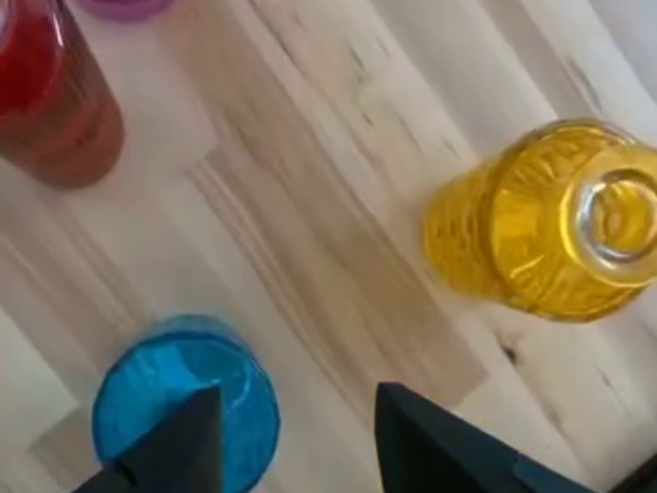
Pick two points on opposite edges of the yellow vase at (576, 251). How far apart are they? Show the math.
True size: about 6.7 cm
Edges: (512, 146), (613, 311)
Size in pixels = sqrt((613 - 512)^2 + (311 - 146)^2) = 193 px
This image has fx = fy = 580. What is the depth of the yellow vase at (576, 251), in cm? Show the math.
Depth = focal length * true size / size in pixels = 580 * 6.7 / 193 = 20.1 cm
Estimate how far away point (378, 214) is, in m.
0.278
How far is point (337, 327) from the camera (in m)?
0.281
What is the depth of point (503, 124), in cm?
28.0
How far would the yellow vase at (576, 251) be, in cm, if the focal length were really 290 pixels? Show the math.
Depth = focal length * true size / size in pixels = 290 * 6.7 / 193 = 10.1 cm
